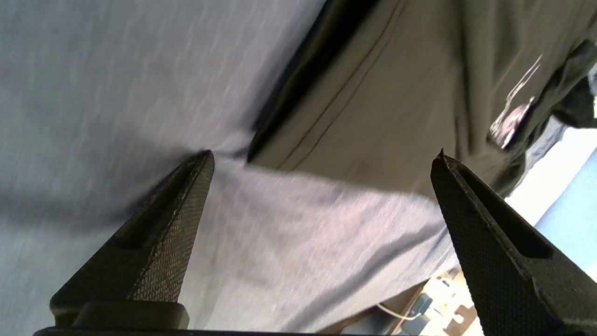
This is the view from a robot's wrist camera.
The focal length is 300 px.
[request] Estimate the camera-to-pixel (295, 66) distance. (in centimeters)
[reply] 10.7 cm
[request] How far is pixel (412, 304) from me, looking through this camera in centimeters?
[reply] 131.5 cm
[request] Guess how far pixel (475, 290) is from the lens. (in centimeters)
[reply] 8.7 cm
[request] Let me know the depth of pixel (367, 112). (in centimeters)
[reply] 14.8 cm
